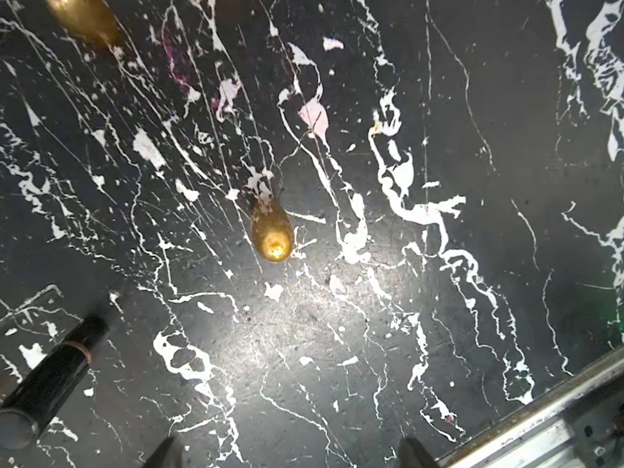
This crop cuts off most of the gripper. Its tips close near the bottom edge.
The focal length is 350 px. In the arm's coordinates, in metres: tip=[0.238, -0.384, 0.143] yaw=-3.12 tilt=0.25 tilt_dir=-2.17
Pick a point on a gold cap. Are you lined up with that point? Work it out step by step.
Gold cap: at (83, 12)
Where the gripper would land: (264, 286)
Error right in the picture ≈ -0.072 m
Error up in the picture ≈ 0.128 m
Picture right, in the arm's axes = (cos(yaw), sin(yaw)) = (cos(-3.12), sin(-3.12)) = (-1.000, -0.022)
Picture up, in the arm's axes = (-sin(yaw), cos(yaw)) = (0.022, -1.000)
Move = error right × picture right + error up × picture up = -0.072 × (-1.000, -0.022) + 0.128 × (0.022, -1.000) = (0.075, -0.126) m
Goal = tip + move = (0.238, -0.384) + (0.075, -0.126) = (0.313, -0.510) m
Distance to move = √(0.075² + (-0.126)²) = 0.147 m
Lined up (within 0.02 m)? 0.147 ≥ 0.02, so no
